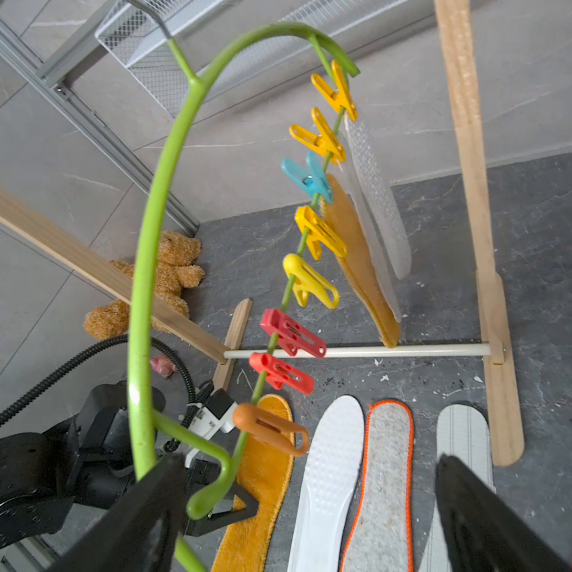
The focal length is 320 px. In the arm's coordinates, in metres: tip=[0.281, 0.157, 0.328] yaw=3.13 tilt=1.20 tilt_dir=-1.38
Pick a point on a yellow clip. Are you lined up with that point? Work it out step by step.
Yellow clip: pixel (310, 282)
Going straight down, the gripper lands at: (458, 539)
Offset right in the image ≈ -0.041 m
Offset up in the image ≈ 0.135 m
Image right, in the arm's axes = (cos(yaw), sin(yaw)) = (cos(3.13), sin(3.13)) = (-1.000, 0.012)
Image up, in the arm's axes = (-sin(yaw), cos(yaw)) = (-0.012, -1.000)
Move = offset right × image right + offset up × image up = -0.041 × (-1.000, 0.012) + 0.135 × (-0.012, -1.000) = (0.039, -0.135) m
New position = tip + move = (0.281, 0.157) + (0.039, -0.135) = (0.320, 0.022) m
Distance to move = √(0.039² + (-0.135)²) = 0.141 m
Lined up (within 0.02 m)? 0.141 ≥ 0.02, so no
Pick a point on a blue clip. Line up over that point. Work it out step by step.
Blue clip: pixel (313, 183)
Going straight down, the gripper lands at: (458, 539)
Offset right in the image ≈ -0.024 m
Offset up in the image ≈ 0.207 m
Image right, in the arm's axes = (cos(yaw), sin(yaw)) = (cos(3.13), sin(3.13)) = (-1.000, 0.012)
Image up, in the arm's axes = (-sin(yaw), cos(yaw)) = (-0.012, -1.000)
Move = offset right × image right + offset up × image up = -0.024 × (-1.000, 0.012) + 0.207 × (-0.012, -1.000) = (0.022, -0.207) m
New position = tip + move = (0.281, 0.157) + (0.022, -0.207) = (0.303, -0.050) m
Distance to move = √(0.022² + (-0.207)²) = 0.208 m
Already lined up (within 0.02 m)? 0.208 ≥ 0.02, so no
